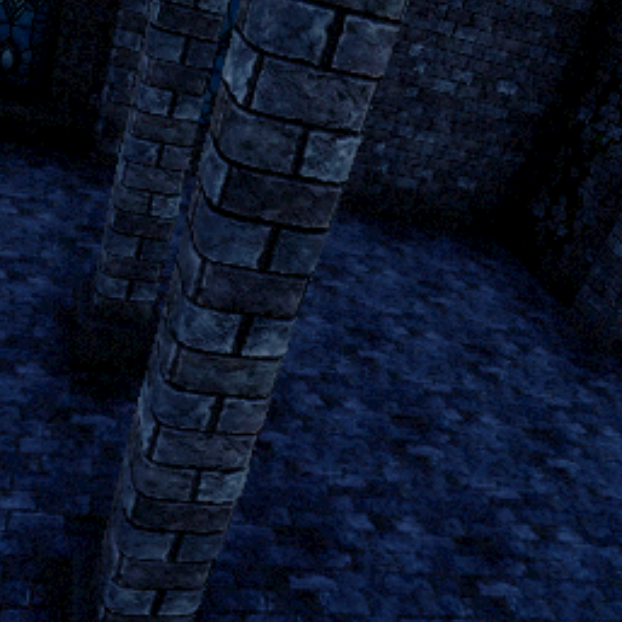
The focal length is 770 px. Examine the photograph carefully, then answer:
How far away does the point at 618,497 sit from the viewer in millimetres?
7600

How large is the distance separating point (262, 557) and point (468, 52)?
8.23 meters

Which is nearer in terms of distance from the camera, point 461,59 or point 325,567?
point 325,567

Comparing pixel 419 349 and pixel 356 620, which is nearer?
pixel 356 620

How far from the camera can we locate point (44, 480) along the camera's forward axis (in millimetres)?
5441

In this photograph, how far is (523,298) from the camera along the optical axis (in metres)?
11.1

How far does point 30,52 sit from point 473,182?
6.88m

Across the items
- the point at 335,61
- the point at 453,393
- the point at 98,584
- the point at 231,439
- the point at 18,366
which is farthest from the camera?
the point at 453,393

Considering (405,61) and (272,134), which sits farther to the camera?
(405,61)

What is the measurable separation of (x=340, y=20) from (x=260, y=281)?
3.38ft

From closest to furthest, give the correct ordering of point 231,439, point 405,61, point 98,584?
point 231,439 < point 98,584 < point 405,61

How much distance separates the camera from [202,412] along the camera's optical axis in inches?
131

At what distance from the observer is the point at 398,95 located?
36.8 ft

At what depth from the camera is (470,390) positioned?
332 inches

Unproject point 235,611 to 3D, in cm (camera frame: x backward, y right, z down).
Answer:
(-507, -50, 191)

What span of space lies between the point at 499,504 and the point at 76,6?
776cm

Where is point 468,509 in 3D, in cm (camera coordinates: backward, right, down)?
(-672, 129, 164)

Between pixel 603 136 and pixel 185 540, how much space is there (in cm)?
935

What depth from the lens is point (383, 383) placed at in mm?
8011

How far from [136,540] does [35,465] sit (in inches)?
87.2

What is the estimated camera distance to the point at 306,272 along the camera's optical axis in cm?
309

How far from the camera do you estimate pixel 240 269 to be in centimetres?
300

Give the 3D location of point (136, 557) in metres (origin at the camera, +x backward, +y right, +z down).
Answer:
(-3.71, -0.84, 1.17)
